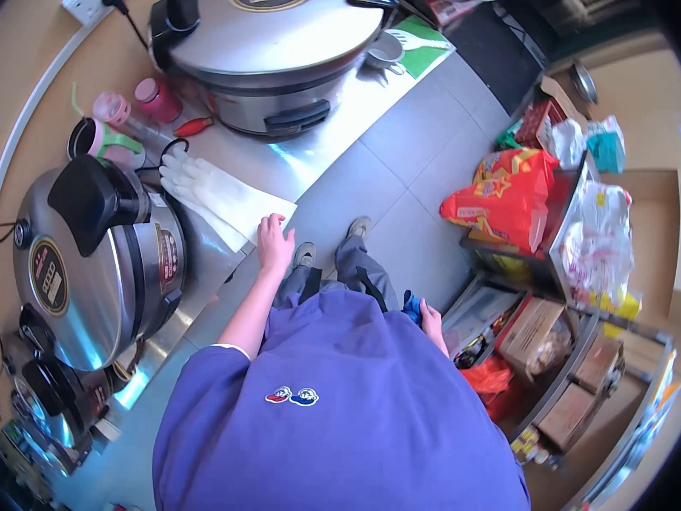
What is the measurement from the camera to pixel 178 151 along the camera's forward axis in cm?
54.3

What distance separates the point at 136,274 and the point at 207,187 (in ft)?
1.019

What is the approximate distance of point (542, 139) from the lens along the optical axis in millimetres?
1217

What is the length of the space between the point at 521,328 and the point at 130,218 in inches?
55.51

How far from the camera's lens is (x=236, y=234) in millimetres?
616

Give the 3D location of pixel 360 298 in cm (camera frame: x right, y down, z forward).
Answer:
(3.4, 7.1, 43.3)

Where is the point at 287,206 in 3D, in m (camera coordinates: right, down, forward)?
(-0.126, -0.118, 0.617)

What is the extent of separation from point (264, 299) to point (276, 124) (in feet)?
1.160

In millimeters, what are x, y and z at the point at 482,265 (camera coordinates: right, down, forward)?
(941, 73, 1555)

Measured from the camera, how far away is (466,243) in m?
1.577

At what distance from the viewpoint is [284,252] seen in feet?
1.788

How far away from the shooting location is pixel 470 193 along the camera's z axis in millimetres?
1288

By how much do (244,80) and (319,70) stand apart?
11.7 cm

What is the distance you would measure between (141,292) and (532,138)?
1.913 metres

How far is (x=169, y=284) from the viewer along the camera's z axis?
46.6 cm

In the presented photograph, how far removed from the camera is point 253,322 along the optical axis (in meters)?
0.434

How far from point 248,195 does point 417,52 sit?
0.684 metres

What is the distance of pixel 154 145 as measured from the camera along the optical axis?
0.538m
